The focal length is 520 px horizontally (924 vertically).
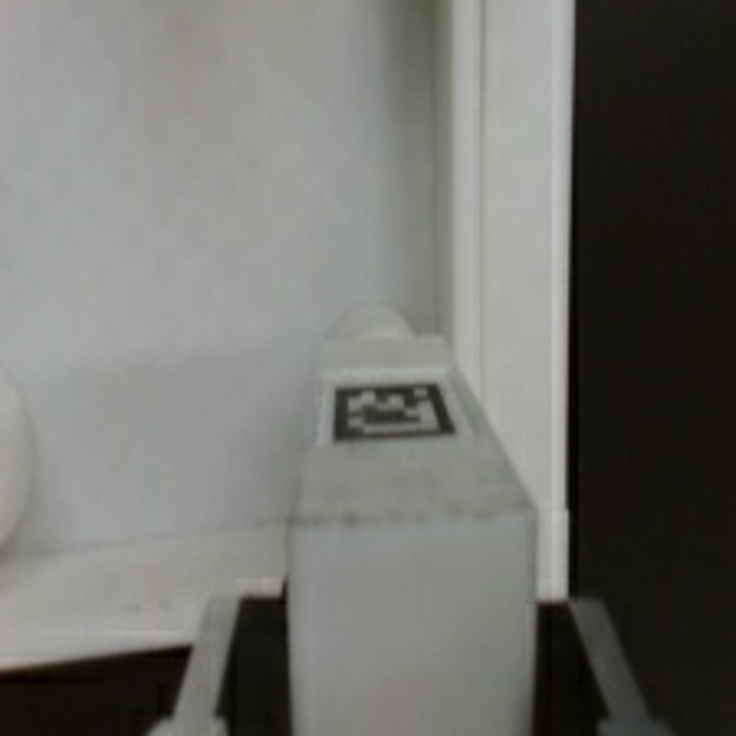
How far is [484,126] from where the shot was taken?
0.393 feet

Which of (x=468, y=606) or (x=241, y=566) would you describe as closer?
(x=468, y=606)

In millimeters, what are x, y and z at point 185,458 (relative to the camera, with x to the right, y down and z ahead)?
(-55, 16, 152)

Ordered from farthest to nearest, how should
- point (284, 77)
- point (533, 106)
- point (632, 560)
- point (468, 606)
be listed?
point (632, 560), point (284, 77), point (533, 106), point (468, 606)

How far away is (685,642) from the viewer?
0.165 metres

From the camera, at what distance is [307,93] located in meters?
0.141

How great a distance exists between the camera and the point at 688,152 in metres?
0.147

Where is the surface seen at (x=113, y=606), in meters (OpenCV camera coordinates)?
(-0.066, 0.035, 0.132)

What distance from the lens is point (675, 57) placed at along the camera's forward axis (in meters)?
0.144

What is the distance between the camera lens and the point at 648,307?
15.2 centimetres

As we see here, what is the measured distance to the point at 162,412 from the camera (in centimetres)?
15.0

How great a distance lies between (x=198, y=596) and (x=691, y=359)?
144mm

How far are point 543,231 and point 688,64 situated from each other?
0.195 feet

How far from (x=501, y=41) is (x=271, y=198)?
0.065 meters

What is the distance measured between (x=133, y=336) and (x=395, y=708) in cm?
11.3

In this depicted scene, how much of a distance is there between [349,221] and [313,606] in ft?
0.302

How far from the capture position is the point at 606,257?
149mm

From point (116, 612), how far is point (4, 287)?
6.2cm

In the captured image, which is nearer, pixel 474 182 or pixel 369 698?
pixel 369 698

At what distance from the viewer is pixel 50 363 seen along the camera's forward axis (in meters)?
0.147

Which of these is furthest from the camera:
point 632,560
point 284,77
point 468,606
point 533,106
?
point 632,560

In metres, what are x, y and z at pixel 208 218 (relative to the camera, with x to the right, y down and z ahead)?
(-0.046, -0.022, 0.144)

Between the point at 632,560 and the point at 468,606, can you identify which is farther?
the point at 632,560
